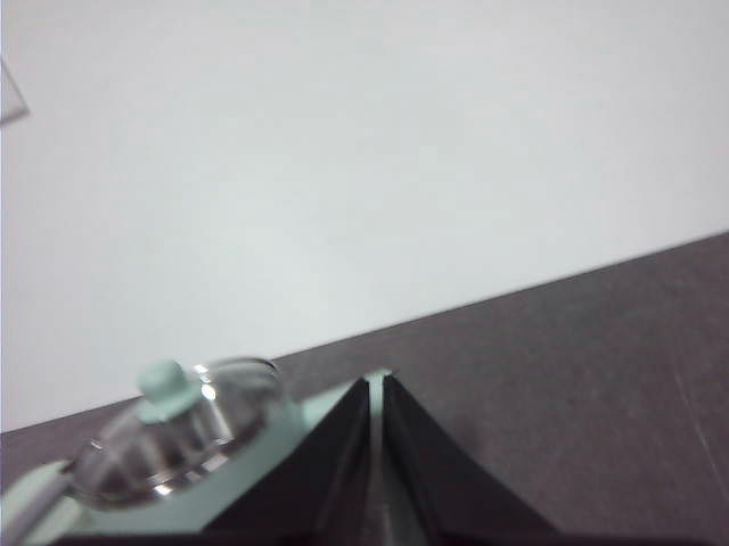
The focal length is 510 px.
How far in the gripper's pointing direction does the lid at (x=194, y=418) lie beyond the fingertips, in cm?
20.7 cm more.

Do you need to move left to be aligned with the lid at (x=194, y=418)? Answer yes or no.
Yes

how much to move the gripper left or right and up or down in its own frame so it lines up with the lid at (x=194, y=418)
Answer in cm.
Go 13.1 cm to the left and 16.4 cm down.

